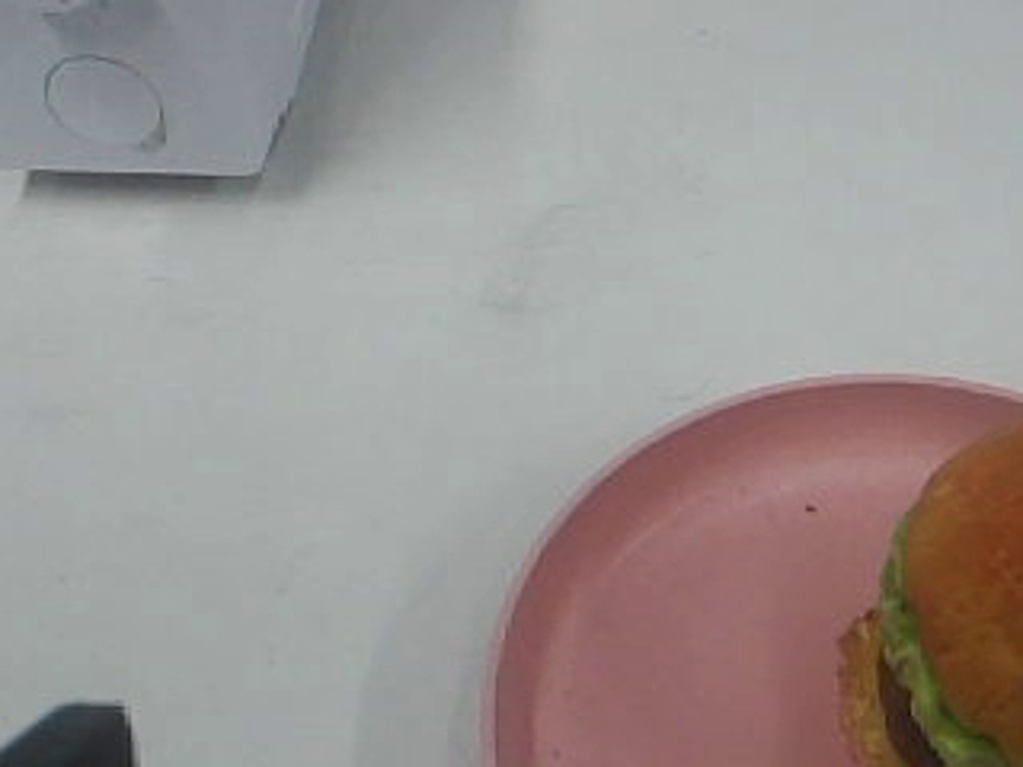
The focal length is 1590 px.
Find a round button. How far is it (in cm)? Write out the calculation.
Position in the image: (100, 100)
Endpoints: (49, 103), (161, 103)
Span in the image = 161 - 49 = 112 px
Actual span ~ 3.5 cm
Distance = focal length * actual span / span in the image = 1590 * 3.5 / 112 = 49.7 cm
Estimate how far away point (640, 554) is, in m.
0.429
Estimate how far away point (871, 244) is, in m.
0.526
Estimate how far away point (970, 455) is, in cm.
35.6
